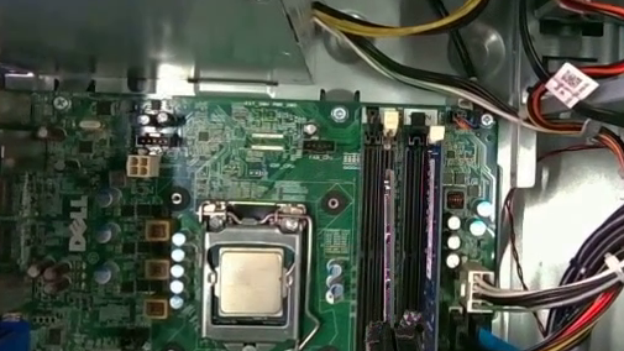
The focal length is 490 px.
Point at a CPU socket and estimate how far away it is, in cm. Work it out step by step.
Position in the image: (256, 244)
Endpoints: (255, 204), (255, 344)
Size in the image = 344 − 204 = 140 px
True size ≈ 6.6 cm
Distance = focal length × true size / size in the image = 490 × 6.6 / 140 = 23.1 cm
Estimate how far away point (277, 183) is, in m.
0.24
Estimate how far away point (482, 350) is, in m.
0.21
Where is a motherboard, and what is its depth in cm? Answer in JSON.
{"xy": [200, 249], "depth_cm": 23.3}
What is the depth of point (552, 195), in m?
0.26
